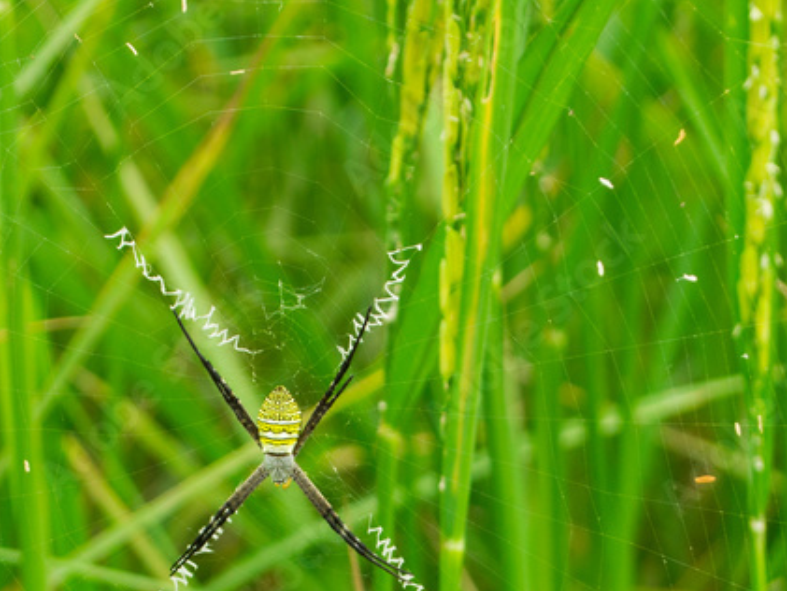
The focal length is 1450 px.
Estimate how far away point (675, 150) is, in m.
0.261
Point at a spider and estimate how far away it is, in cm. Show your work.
Pixel: (279, 449)
Endpoints: (171, 576), (371, 305)
Span in pixels = √((371 - 171)² + (576 - 305)²) = 337 px
Physical span ≈ 6.2 cm
Distance from the camera = focal length × physical span / span in pixels = 1450 × 6.2 / 337 = 26.7 cm
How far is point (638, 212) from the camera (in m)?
0.258
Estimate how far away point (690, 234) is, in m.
0.255
